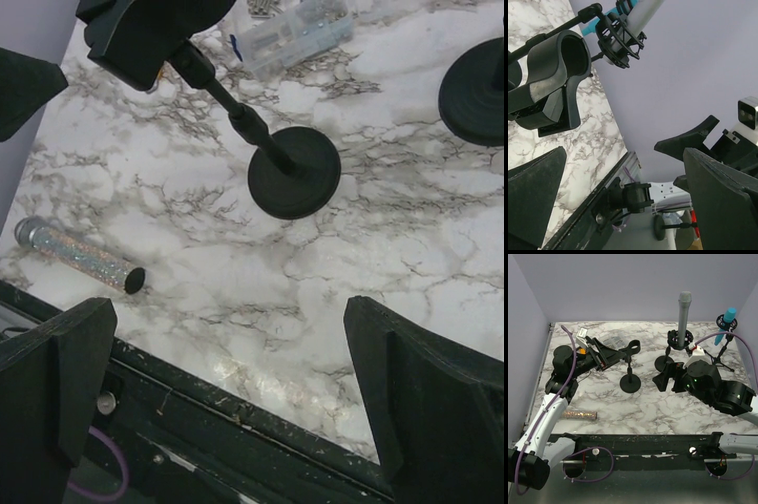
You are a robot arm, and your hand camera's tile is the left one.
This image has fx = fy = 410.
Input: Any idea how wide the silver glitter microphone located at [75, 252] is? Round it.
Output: about 4 centimeters
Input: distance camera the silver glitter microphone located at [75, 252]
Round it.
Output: about 56 centimeters
